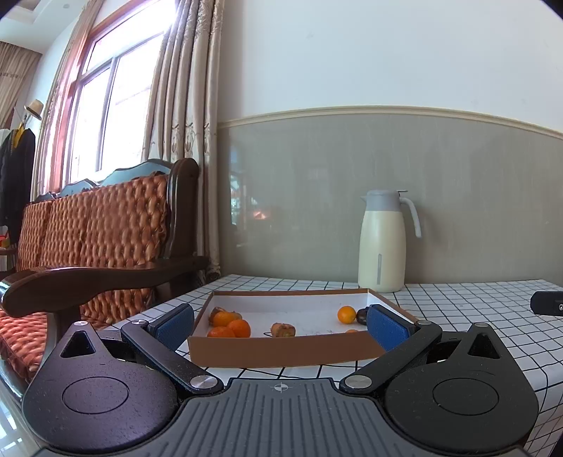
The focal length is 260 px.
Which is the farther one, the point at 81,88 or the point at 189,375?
the point at 81,88

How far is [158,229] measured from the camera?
2.513ft

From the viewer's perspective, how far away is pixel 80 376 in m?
0.050

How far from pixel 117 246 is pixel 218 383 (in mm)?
926

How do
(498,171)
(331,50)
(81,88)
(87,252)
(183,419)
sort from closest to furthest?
1. (183,419)
2. (498,171)
3. (331,50)
4. (87,252)
5. (81,88)

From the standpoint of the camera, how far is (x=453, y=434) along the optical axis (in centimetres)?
3.5

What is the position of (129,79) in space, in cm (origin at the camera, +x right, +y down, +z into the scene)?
(-93.3, -100.5, 118.5)

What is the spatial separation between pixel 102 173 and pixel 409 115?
5.163 feet

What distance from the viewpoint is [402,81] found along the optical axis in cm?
72.7

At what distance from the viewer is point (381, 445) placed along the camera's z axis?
38 mm

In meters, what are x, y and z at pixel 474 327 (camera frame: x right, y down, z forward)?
(0.077, 0.034, 0.080)

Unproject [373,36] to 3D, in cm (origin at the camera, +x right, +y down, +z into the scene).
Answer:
(35.3, -79.3, 73.1)

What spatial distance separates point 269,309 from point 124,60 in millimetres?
1819

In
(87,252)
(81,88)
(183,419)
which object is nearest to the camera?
(183,419)

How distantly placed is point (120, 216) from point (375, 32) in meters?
1.192

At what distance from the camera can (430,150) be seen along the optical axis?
713mm

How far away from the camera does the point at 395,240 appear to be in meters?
0.646

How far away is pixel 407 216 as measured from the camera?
2.473 feet

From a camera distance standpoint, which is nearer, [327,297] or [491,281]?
[327,297]

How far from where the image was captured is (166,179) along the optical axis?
0.797 m

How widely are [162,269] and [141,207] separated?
299mm

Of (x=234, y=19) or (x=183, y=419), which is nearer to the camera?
(x=183, y=419)

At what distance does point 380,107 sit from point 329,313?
67.6 cm
